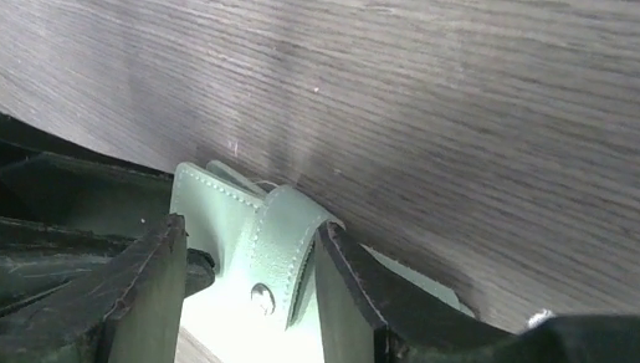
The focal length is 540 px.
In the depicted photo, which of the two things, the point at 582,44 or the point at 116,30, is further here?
the point at 116,30

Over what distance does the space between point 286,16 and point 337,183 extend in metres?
0.048

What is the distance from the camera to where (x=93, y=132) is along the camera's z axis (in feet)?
0.825

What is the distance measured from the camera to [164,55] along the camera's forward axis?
18.9 cm

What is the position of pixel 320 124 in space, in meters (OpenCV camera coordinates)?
(0.000, -0.016, 0.150)

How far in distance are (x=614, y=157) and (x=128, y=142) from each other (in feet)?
0.620

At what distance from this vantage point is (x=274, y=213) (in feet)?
0.522

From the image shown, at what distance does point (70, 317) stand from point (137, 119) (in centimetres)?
15.5

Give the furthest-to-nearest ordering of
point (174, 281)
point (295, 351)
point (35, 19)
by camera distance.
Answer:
point (35, 19) > point (295, 351) > point (174, 281)

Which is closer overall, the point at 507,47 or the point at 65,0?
the point at 507,47

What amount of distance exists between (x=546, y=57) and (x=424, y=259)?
0.059 m

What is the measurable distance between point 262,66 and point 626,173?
9.6cm

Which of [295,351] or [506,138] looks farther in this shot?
[295,351]

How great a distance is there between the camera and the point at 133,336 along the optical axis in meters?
0.082

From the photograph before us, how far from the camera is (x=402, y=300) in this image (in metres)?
0.092

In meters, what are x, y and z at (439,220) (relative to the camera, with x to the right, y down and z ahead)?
(0.029, 0.010, 0.136)

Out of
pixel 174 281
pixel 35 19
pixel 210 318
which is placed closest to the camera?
pixel 174 281

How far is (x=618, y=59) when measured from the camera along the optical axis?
98 millimetres

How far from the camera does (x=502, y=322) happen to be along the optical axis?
13.4 cm

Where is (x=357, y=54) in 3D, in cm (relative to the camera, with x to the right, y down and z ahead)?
(0.9, -3.1, 13.4)

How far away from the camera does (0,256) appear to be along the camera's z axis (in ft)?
0.454

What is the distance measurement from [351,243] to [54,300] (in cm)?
6.6

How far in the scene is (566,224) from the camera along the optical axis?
0.115 m
